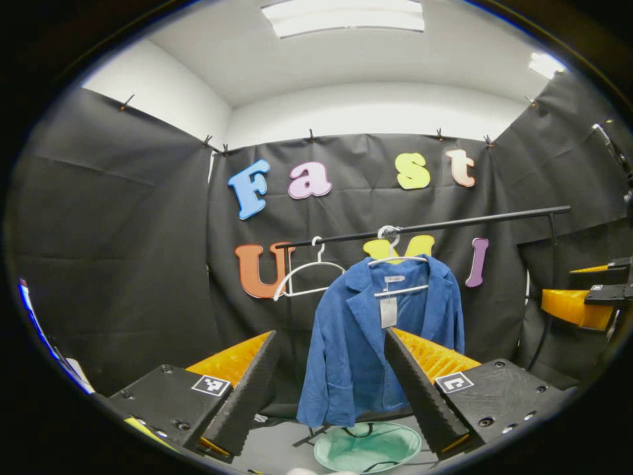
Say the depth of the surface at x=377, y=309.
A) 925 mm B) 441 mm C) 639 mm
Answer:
B)
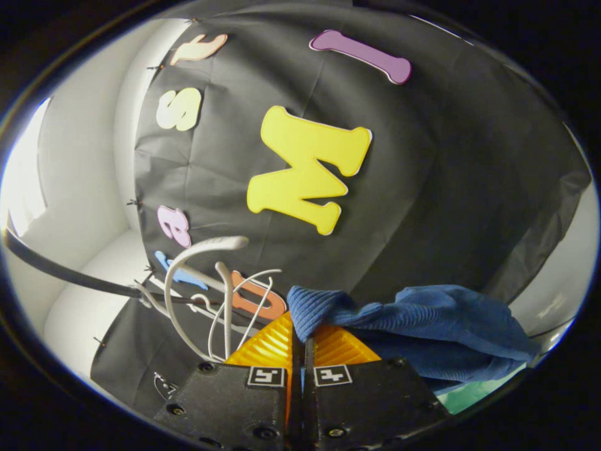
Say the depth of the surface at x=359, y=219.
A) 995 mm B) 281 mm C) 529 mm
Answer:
C)
